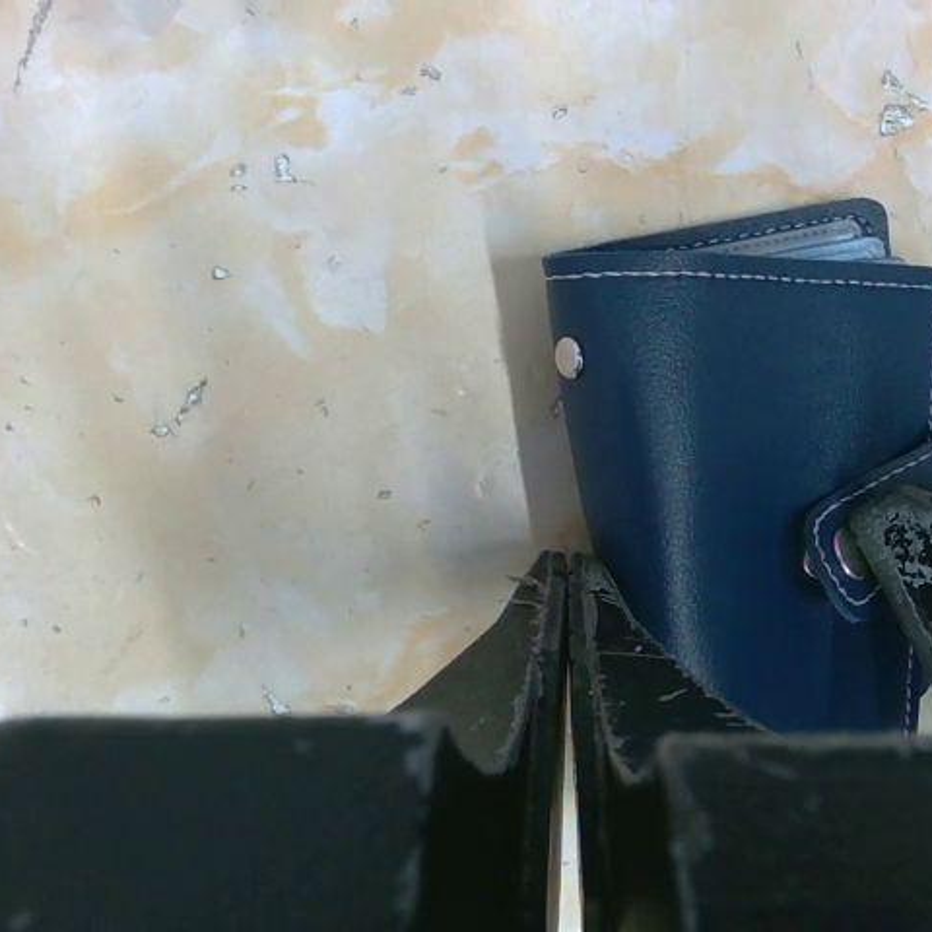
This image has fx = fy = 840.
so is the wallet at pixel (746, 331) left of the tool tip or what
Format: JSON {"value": false}
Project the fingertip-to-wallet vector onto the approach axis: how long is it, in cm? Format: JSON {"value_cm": 2.6}
